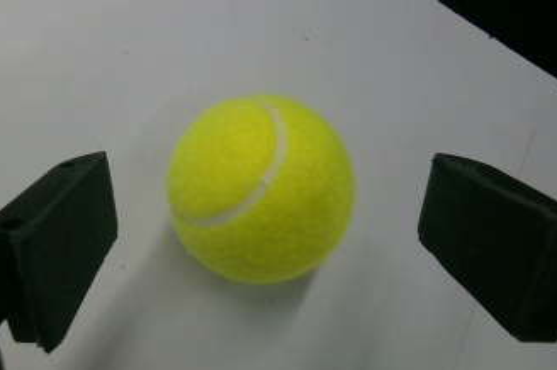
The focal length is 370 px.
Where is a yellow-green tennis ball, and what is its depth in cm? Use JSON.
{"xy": [260, 180], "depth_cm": 10.5}
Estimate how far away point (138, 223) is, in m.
0.153
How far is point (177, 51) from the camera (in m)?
0.195
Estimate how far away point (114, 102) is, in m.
0.174
